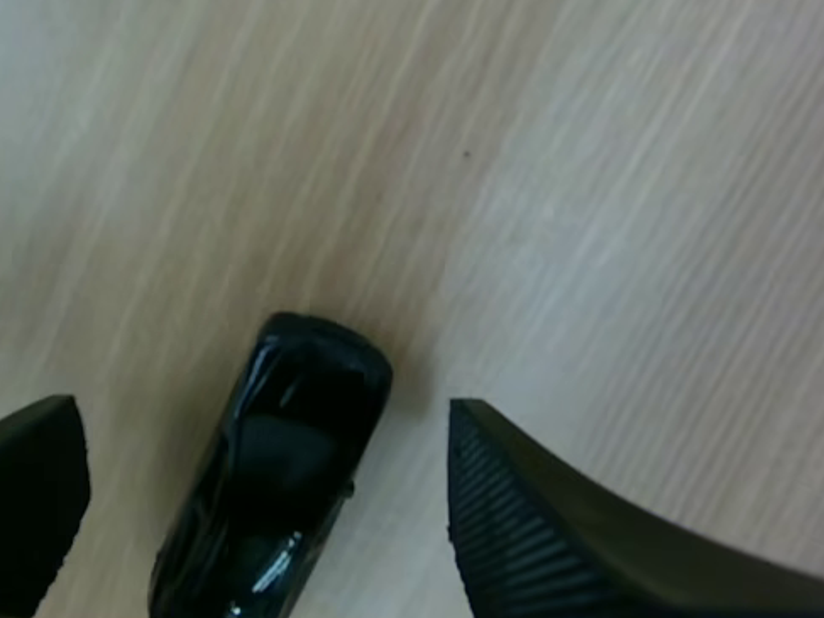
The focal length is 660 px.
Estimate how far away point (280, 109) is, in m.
0.126
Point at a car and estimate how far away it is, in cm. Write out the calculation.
Location: (273, 481)
Endpoints: (206, 463), (334, 522)
Apparent span = √((334 - 206)² + (522 - 463)²) = 141 px
Actual span ≈ 2.6 cm
Distance from the camera = focal length × actual span / apparent span = 660 × 2.6 / 141 = 12.2 cm
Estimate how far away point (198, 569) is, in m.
0.119
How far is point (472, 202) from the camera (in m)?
0.131
